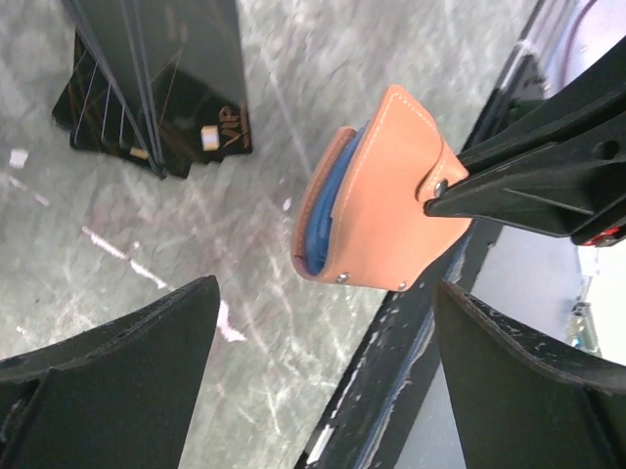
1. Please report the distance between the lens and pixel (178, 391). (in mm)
112 mm
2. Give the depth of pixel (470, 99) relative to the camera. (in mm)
420 mm
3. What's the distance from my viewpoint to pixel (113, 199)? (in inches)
8.2 in
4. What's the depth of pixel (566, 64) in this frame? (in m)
0.593 m
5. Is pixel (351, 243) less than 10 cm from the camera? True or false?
false
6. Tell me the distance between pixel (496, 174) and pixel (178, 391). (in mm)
158 mm
